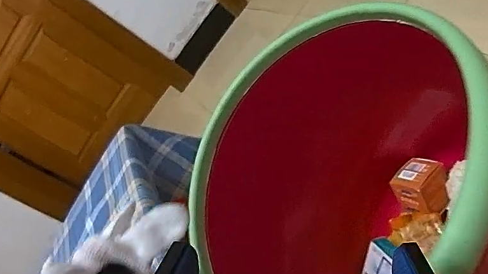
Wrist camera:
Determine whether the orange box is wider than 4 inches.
nope
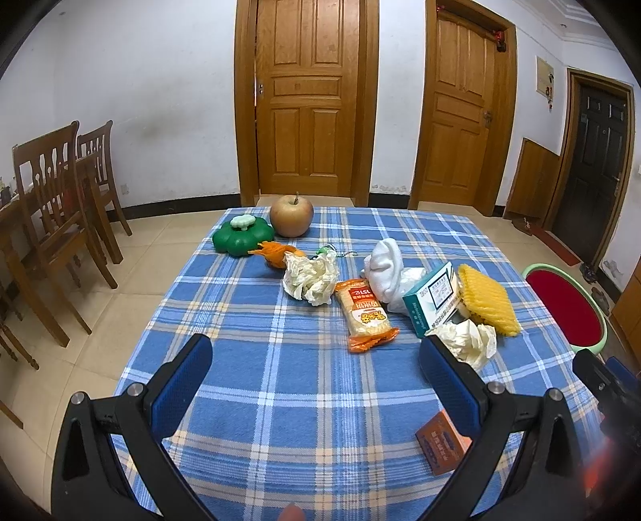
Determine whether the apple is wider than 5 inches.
nope
